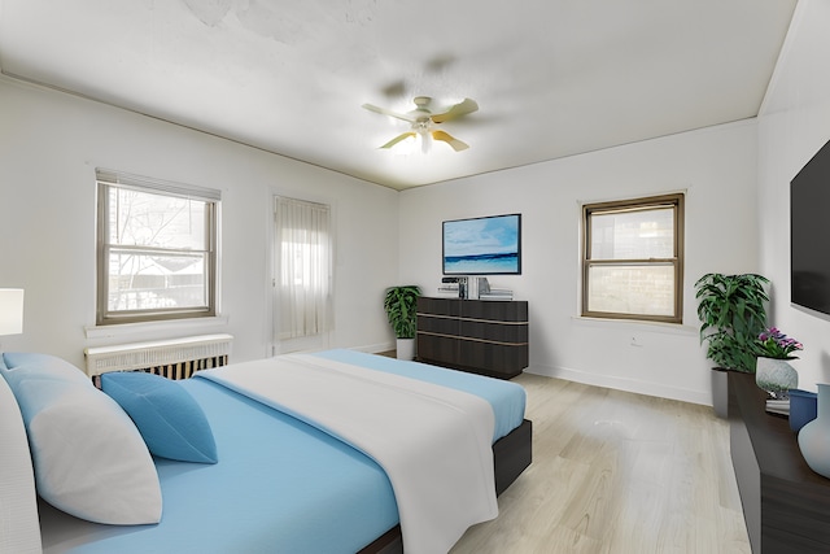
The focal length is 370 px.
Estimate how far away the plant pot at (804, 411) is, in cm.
151.1
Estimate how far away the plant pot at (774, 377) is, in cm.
187.5
